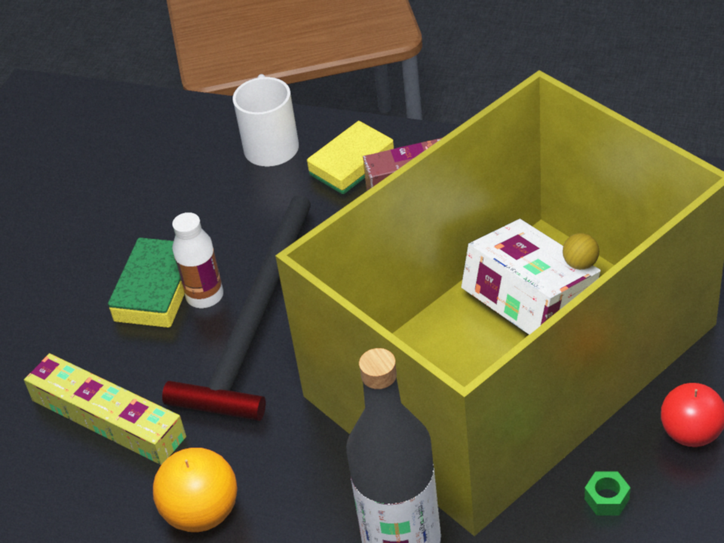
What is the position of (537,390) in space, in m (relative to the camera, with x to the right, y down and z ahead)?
(0.166, 0.112, 1.366)

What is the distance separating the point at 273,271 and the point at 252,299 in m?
0.049

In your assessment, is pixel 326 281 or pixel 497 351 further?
pixel 497 351

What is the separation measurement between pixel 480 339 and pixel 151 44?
2.030 metres

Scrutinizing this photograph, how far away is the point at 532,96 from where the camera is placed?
157.9 cm

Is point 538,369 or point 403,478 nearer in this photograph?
point 403,478

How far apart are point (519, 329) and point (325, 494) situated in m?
0.297

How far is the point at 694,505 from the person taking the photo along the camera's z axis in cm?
143.1

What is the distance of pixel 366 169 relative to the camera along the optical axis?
168.4 centimetres

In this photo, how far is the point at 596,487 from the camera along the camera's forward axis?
1445 millimetres

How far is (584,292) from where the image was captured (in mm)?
1345

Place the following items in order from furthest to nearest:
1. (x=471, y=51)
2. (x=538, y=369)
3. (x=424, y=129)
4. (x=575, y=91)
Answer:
(x=471, y=51), (x=424, y=129), (x=575, y=91), (x=538, y=369)

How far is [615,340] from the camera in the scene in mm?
1432

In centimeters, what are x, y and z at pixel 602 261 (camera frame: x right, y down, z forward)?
(27.7, -1.2, 166.8)

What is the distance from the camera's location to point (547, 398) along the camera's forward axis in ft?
4.560

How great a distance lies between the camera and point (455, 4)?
3.424m

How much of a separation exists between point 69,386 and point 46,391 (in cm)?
2.6
